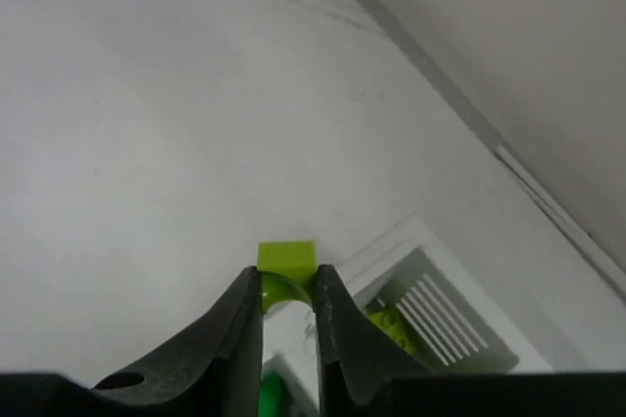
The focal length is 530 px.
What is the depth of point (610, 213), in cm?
42.0
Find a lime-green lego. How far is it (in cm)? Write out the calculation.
Location: (285, 262)
Edge pixels: (286, 243), (288, 300)
Span in pixels = sqrt((288 - 286)^2 + (300 - 243)^2) = 57 px
Physical span ≈ 1.6 cm
Depth = focal length * physical span / span in pixels = 530 * 1.6 / 57 = 14.9 cm
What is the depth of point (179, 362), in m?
0.083
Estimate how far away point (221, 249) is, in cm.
40.2
